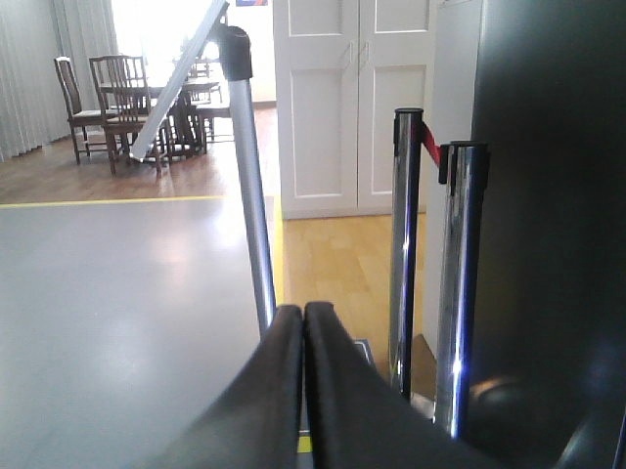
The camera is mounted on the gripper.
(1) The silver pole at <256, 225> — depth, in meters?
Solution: 0.507
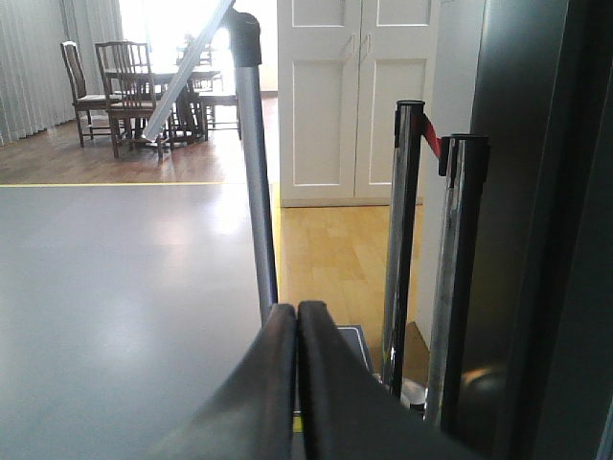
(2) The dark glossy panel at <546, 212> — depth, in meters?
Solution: 0.286
